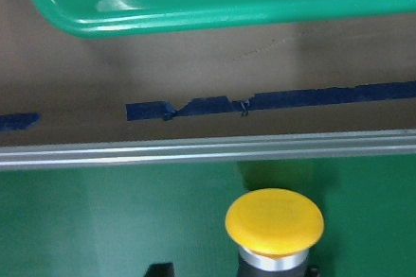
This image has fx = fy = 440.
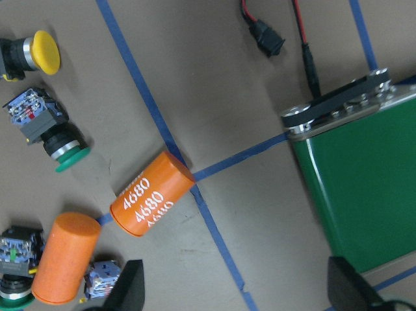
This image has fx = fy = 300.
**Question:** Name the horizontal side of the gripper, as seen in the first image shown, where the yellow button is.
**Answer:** left

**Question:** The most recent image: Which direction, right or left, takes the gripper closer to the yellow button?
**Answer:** left

